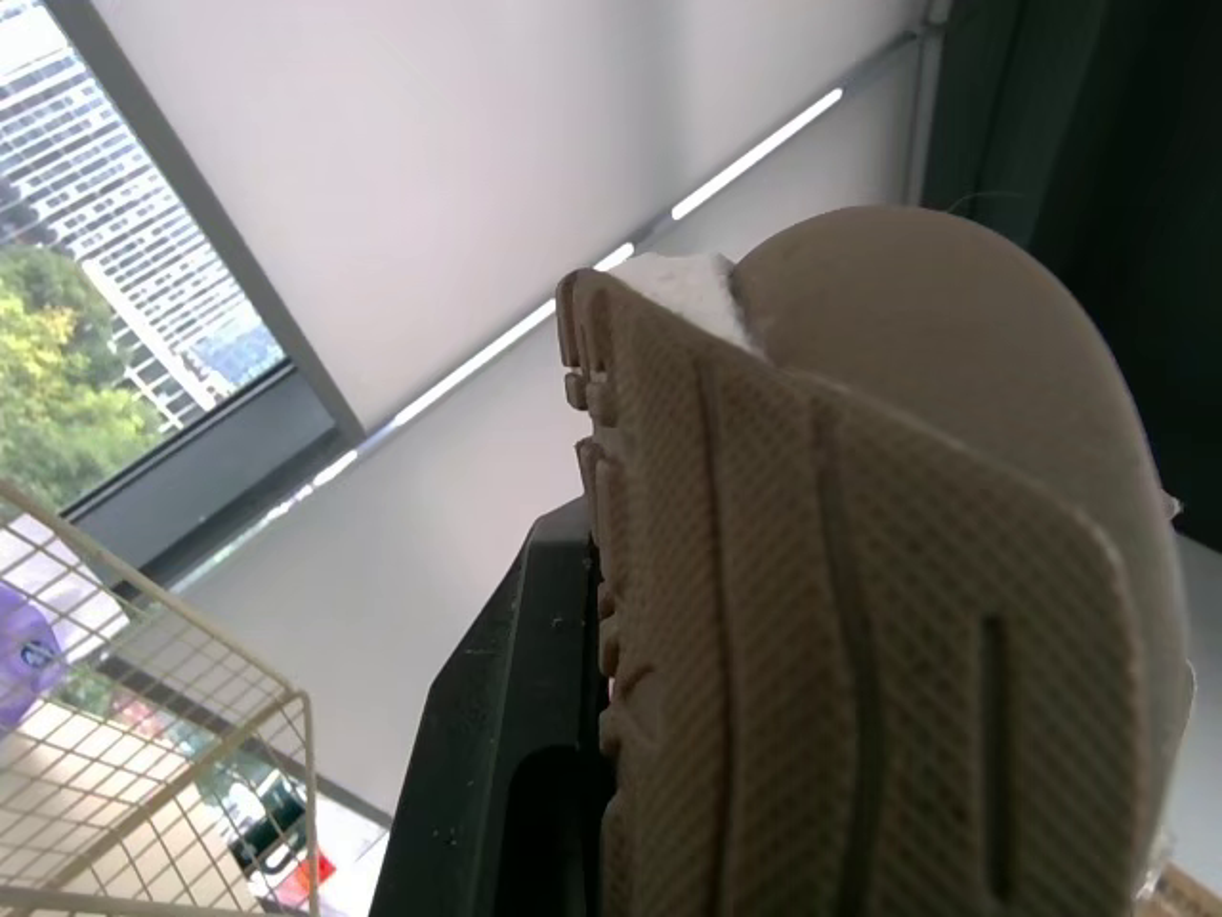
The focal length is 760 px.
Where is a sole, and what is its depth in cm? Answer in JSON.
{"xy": [867, 639], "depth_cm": 5.1}
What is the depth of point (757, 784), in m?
0.05
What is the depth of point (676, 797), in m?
0.06
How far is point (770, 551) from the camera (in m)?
0.05
